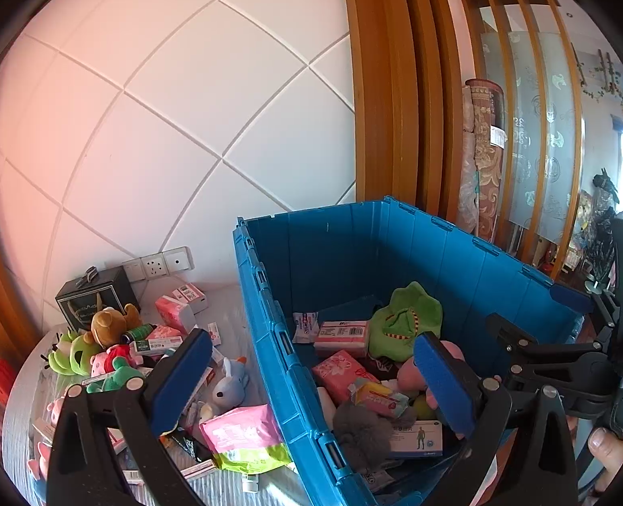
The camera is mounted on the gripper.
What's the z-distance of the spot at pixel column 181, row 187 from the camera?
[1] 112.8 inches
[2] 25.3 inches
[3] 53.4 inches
2
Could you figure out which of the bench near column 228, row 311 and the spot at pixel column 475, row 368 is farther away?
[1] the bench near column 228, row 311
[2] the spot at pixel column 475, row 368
1
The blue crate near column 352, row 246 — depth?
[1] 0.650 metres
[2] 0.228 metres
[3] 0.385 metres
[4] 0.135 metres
1
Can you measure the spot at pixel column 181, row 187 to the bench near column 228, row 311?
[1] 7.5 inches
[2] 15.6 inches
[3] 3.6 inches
2
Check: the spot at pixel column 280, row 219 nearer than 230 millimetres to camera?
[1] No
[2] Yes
1
